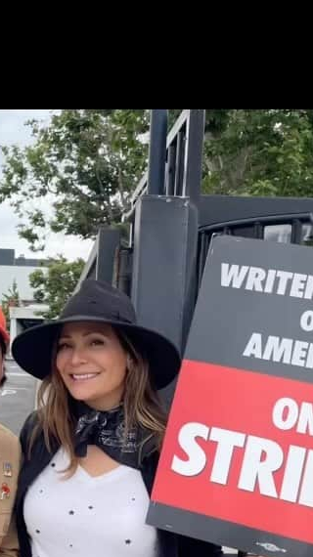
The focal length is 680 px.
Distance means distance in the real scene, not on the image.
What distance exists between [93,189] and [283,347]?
20.4 metres

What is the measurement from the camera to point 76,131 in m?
20.8

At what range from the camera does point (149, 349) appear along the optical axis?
2.02 m

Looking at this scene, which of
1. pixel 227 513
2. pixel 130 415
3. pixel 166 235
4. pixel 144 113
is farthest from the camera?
pixel 144 113

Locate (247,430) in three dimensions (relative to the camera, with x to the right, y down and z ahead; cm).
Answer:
(22, 37, 165)

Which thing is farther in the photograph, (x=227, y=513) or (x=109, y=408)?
(x=109, y=408)

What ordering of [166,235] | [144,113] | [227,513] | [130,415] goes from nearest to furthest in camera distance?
[227,513], [130,415], [166,235], [144,113]

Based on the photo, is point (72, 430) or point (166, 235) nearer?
point (72, 430)

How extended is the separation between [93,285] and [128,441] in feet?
1.53

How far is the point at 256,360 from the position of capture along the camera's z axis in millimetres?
1694

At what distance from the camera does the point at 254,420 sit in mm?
1650

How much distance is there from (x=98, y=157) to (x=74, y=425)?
19.5 metres

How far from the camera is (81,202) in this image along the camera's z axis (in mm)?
21927

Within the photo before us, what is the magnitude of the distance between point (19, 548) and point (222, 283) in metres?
0.94

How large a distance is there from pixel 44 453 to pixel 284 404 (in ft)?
2.26

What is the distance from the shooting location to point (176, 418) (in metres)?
1.68

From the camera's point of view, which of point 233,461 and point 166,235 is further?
point 166,235

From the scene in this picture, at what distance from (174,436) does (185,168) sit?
223 cm

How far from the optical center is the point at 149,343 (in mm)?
1995

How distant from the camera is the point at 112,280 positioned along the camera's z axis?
470cm

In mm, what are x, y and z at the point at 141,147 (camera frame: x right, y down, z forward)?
(-435, -3420, 19000)

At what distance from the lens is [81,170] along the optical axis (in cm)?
2159

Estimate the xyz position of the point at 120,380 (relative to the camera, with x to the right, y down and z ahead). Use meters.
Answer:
(-0.10, 0.29, 1.96)
